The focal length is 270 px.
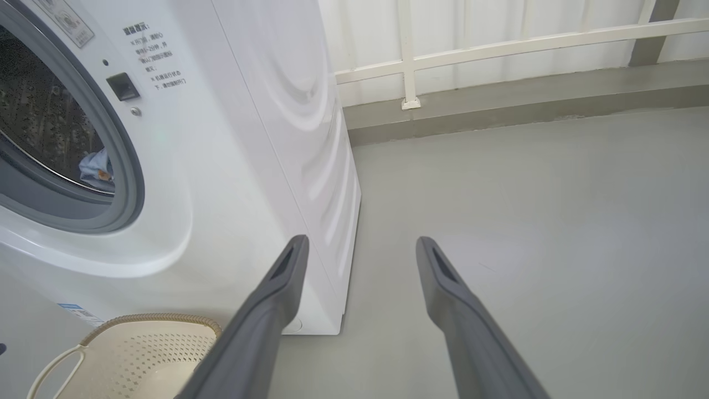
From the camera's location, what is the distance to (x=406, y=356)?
0.43 metres

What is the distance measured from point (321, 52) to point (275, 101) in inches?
10.04

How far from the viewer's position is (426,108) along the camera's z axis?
1.02 metres

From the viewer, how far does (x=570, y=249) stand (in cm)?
51.4

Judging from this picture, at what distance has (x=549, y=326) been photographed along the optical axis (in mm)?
418

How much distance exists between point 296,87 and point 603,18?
1.07 metres

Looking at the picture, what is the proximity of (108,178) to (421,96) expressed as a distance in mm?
1051

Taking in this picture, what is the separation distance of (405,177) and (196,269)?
604mm

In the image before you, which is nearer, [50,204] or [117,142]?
[117,142]

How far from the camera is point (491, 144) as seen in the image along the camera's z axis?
33.99 inches

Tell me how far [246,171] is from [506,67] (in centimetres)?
116.7

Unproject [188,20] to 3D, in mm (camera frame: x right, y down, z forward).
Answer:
(-118, -127, 191)

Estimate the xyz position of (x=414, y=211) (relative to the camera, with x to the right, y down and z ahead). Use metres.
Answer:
(0.154, 0.035, 0.696)

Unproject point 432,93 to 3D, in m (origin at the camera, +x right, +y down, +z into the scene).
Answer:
(0.332, -0.435, 1.136)

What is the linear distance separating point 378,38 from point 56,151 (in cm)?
93.8

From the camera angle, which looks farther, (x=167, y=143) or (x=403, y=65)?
(x=403, y=65)

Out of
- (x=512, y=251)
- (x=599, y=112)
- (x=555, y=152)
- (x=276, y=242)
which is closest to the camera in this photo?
(x=276, y=242)

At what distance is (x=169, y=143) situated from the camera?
25.4cm

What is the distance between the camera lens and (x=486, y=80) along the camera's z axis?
1093 mm

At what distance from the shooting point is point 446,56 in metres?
0.94

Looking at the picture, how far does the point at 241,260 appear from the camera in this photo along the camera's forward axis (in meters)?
0.35

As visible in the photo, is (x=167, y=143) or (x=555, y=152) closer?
(x=167, y=143)

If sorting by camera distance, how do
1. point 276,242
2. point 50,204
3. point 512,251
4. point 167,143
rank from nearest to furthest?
point 167,143 → point 276,242 → point 50,204 → point 512,251
